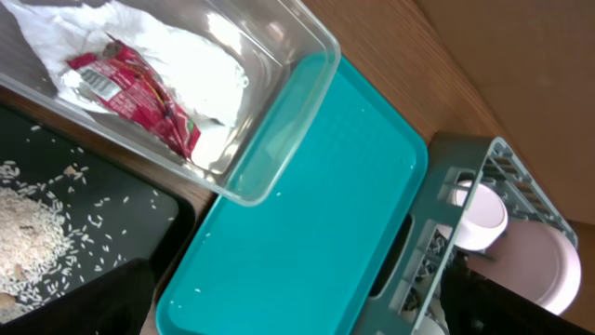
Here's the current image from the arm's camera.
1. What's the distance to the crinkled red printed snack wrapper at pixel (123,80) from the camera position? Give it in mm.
about 251 mm
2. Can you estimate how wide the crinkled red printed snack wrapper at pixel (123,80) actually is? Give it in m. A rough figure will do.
about 0.05 m
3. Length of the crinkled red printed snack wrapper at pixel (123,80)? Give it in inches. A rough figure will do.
about 5 in
